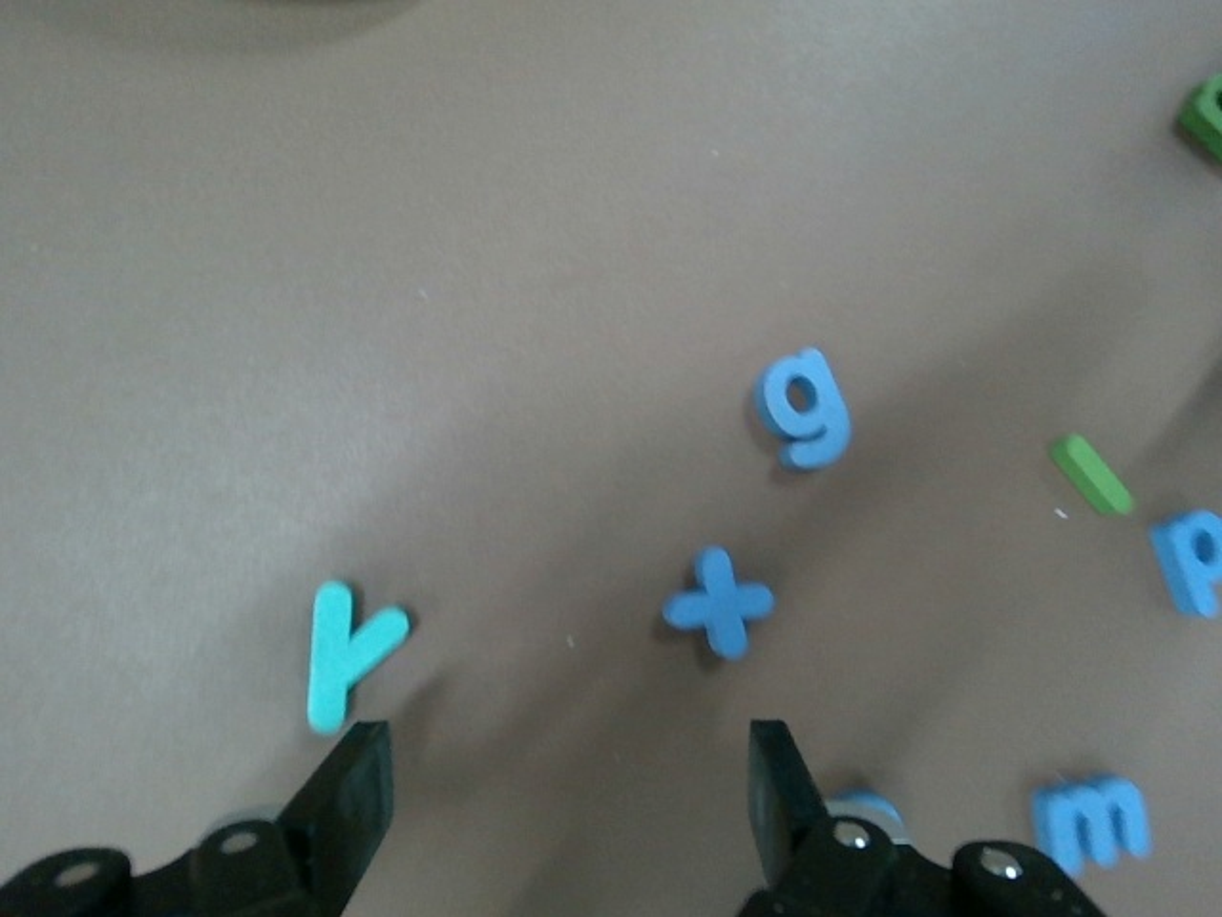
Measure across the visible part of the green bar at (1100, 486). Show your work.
Physical size ≈ 3.3 cm
Edges: (1061, 440), (1124, 515)
Size in pixels = √((1124 - 1061)² + (515 - 440)²) = 98 px
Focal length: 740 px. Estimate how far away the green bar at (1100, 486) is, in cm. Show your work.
Depth = focal length × physical size / size in pixels = 740 × 3.3 / 98 = 24.9 cm
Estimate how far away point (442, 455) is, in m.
0.196
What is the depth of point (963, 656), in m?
0.231
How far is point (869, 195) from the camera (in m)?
0.239
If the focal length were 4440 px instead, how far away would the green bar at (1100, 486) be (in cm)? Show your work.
Depth = focal length × physical size / size in pixels = 4440 × 3.3 / 98 = 149.5 cm
